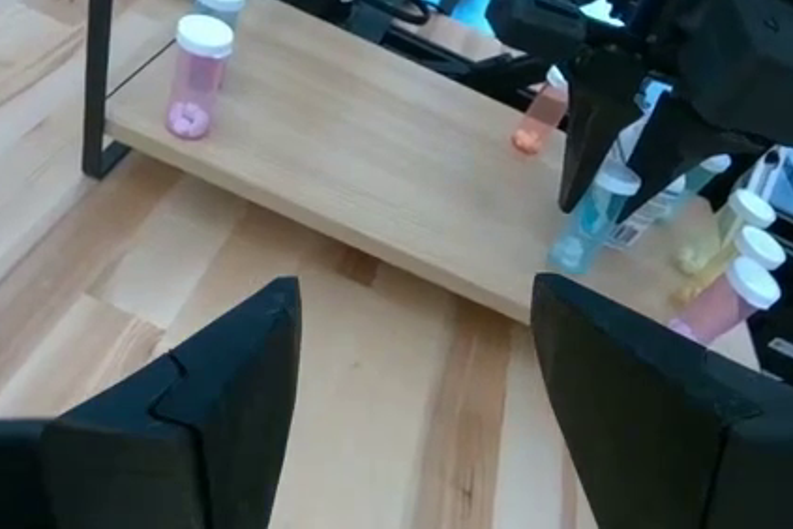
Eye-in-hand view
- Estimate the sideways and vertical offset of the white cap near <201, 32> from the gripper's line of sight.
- Left by 3.4 inches; up by 1.2 inches.
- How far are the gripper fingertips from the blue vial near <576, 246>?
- 10.2 inches.
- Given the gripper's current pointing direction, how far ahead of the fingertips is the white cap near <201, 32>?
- 7.8 inches.
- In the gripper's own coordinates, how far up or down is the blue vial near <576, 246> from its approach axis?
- Down by 3.5 inches.
